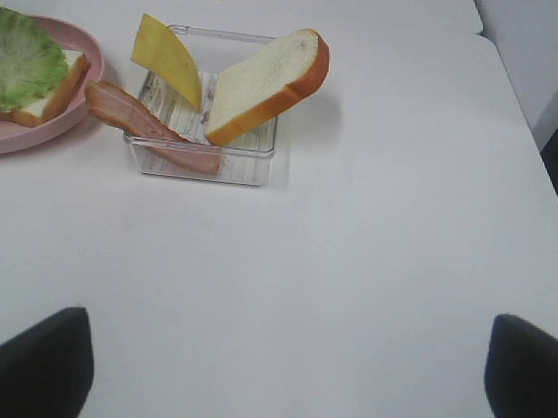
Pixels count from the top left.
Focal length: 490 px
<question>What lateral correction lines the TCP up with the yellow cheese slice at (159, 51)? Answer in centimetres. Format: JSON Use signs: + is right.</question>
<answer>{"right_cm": -12}</answer>
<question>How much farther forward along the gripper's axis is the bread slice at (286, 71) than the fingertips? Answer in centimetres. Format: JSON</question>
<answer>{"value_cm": 36}</answer>
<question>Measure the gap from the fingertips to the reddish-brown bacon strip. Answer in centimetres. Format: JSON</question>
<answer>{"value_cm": 35}</answer>
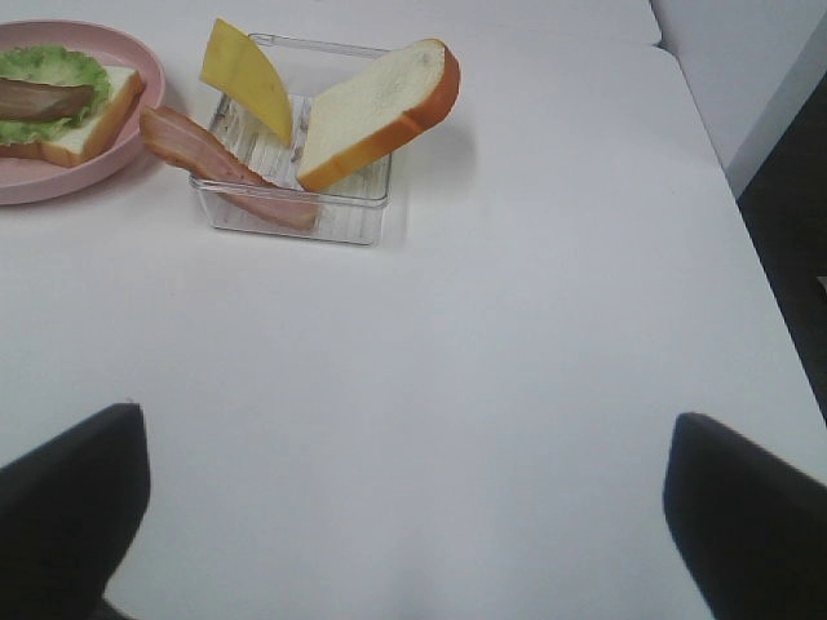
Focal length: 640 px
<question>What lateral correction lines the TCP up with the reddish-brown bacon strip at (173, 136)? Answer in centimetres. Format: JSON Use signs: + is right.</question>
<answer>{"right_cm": -15}</answer>
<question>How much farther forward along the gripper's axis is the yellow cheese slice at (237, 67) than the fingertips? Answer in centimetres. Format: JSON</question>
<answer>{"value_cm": 42}</answer>
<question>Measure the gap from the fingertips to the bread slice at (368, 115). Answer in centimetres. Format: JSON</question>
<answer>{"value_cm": 37}</answer>
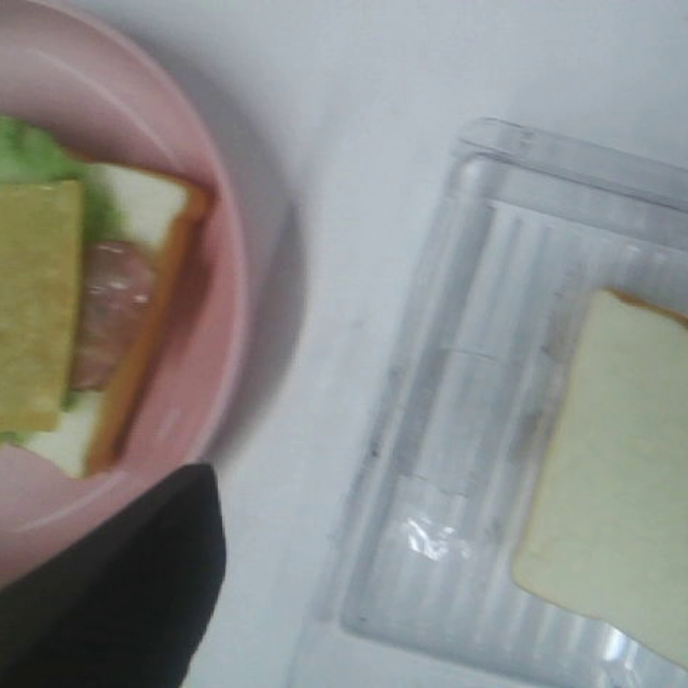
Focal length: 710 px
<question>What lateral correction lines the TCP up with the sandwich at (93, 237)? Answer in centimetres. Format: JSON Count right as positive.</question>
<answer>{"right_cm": -11}</answer>
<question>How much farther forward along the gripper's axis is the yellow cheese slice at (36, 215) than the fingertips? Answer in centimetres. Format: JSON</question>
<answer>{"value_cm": 13}</answer>
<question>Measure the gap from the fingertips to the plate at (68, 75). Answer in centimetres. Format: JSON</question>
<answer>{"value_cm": 22}</answer>
